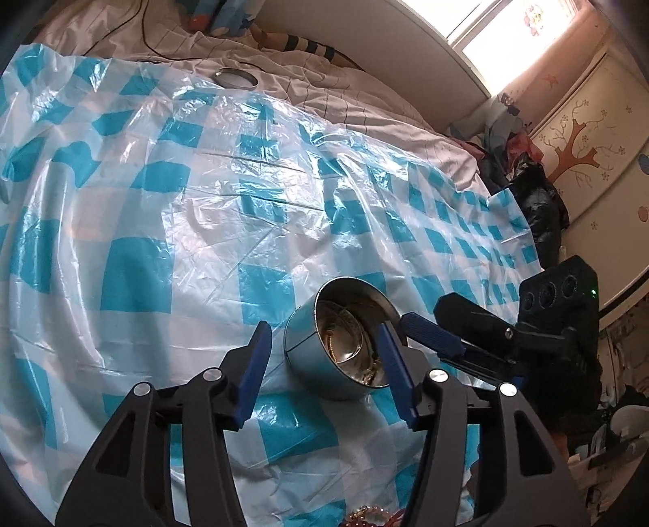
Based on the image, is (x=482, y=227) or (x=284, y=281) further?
(x=482, y=227)

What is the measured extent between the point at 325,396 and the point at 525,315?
19.0 centimetres

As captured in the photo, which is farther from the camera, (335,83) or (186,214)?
(335,83)

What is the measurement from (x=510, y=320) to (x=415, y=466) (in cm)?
43.9

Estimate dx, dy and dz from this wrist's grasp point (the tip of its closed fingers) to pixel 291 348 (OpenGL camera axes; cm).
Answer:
(-2.4, -2.9, -5.4)

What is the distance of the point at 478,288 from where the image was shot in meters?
0.396

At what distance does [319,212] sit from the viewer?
0.301 meters

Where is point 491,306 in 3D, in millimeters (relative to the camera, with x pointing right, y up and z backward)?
(343, -84, -418)

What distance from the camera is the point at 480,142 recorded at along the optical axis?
1.000 m

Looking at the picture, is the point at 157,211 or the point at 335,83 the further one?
the point at 335,83

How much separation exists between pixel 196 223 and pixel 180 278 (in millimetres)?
55

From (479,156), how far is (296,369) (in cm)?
121.5

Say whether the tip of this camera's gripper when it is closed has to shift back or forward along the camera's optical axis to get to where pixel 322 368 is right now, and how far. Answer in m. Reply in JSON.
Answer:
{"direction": "forward", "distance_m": 0.031}

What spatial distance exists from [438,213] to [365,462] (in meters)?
0.507

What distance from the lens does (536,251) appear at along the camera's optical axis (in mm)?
643

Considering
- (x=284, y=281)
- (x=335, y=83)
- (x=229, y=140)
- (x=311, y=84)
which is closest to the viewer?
(x=284, y=281)

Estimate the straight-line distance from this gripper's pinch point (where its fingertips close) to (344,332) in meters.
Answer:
0.100

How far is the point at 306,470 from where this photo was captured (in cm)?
13.7

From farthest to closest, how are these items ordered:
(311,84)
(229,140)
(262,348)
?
(311,84) > (229,140) > (262,348)

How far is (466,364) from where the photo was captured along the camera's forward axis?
169mm

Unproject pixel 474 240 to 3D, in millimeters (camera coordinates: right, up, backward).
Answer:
(392, 62, -557)

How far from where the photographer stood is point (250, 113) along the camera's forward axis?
0.344m

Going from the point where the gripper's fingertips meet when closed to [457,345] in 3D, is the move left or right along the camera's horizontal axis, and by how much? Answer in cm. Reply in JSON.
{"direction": "right", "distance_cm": 10.2}

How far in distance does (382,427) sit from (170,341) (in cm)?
18.3

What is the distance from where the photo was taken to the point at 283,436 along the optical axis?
0.471 feet

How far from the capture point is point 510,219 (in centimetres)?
68.4

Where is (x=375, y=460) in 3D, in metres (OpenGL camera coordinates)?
(0.045, -0.167, -0.162)
